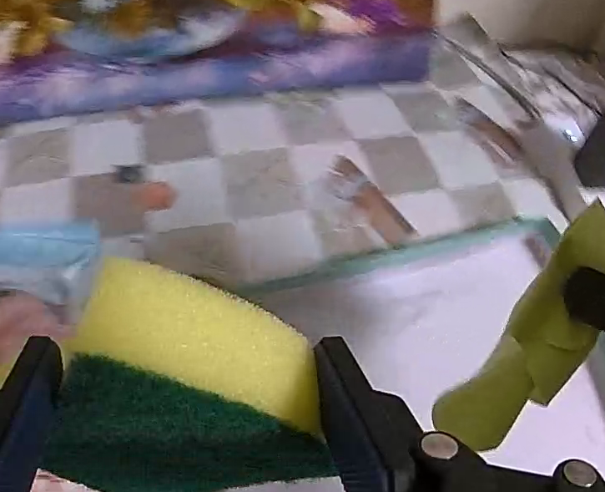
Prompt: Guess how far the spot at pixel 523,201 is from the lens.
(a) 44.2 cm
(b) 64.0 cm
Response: a

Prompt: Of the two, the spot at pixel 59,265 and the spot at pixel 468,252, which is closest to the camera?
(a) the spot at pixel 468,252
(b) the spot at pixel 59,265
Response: b

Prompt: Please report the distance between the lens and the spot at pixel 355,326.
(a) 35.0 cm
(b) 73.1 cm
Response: a

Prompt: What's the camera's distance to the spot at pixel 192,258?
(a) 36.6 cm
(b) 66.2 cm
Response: a

